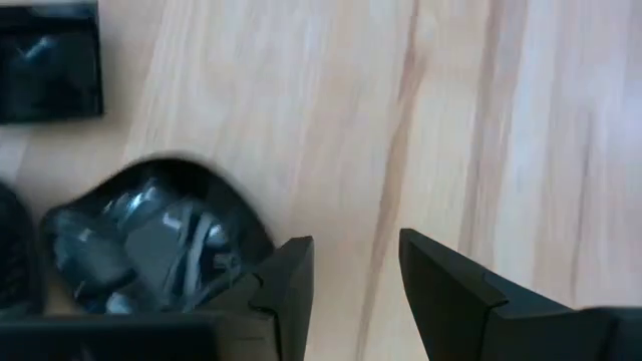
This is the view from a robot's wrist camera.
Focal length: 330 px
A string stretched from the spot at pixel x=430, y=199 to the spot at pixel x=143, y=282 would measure 0.151 m.
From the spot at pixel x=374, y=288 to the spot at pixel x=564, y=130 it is 0.151 m.
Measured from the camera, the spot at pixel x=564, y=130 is 0.197 m away.
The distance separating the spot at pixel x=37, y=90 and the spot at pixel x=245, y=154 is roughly 0.107 m.
